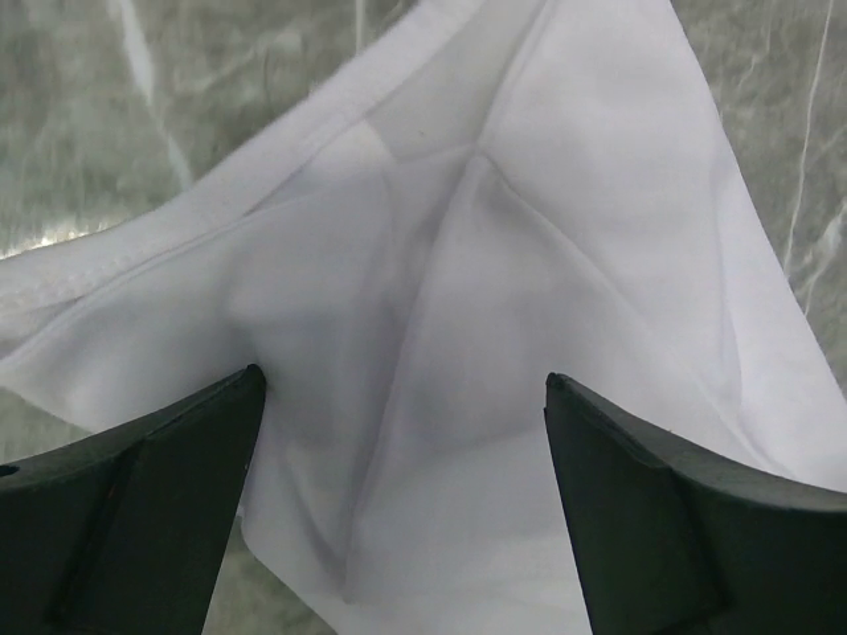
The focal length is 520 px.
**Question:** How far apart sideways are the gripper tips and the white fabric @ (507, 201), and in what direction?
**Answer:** Probably 0.034 m right.

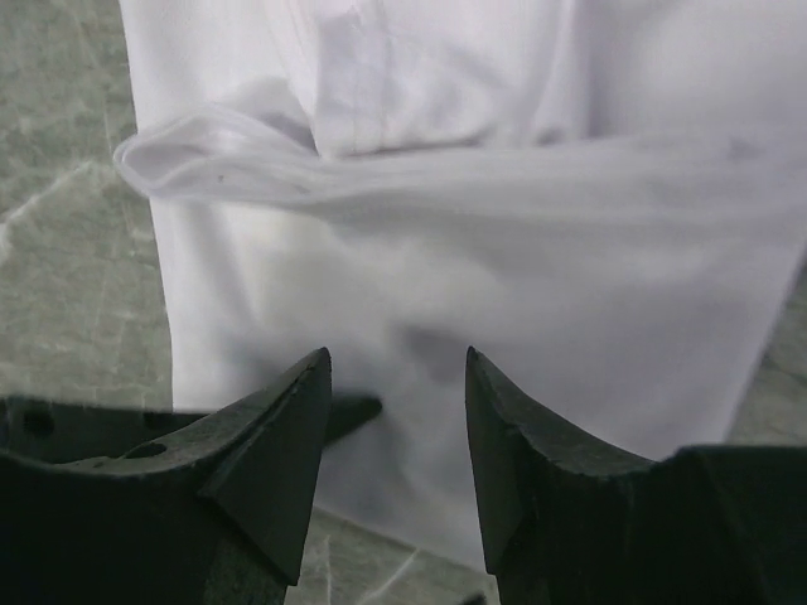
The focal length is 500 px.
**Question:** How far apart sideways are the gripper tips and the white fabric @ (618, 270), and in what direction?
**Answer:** Probably 0.070 m right.

